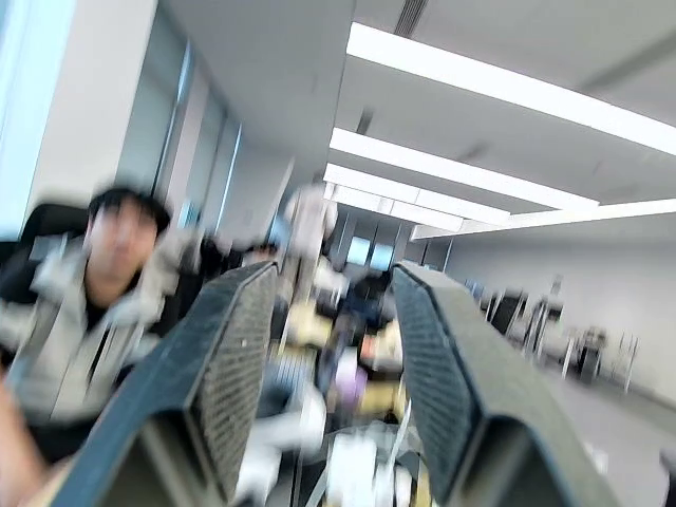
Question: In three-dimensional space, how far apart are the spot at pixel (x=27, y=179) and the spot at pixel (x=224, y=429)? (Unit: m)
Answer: Going straight from the spot at pixel (x=27, y=179) to the spot at pixel (x=224, y=429) covers 1.571 meters.

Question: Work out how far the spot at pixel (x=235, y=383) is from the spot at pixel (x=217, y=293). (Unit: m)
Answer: The vector from the spot at pixel (x=235, y=383) to the spot at pixel (x=217, y=293) has a length of 0.020 meters.

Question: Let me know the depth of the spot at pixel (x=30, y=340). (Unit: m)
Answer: The distance between the lens and the spot at pixel (x=30, y=340) is 0.793 meters.

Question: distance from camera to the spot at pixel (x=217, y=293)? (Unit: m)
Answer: The spot at pixel (x=217, y=293) appears at a camera distance of 0.070 meters.

